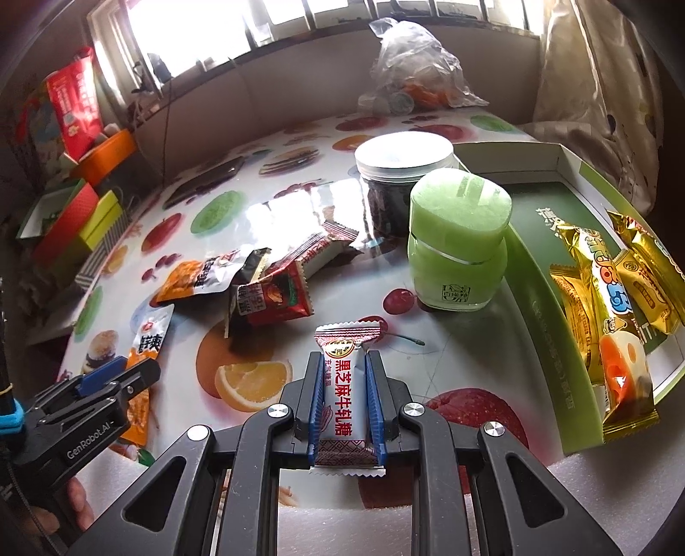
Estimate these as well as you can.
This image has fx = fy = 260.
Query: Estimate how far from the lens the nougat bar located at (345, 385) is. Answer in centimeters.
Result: About 10.6 cm.
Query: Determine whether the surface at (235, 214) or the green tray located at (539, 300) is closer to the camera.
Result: That would be the green tray located at (539, 300).
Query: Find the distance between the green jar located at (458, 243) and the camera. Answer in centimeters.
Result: Roughly 10.3 cm.
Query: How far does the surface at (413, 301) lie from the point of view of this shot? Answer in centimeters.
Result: 15.4 cm.
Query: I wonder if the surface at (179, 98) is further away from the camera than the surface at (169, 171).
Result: no
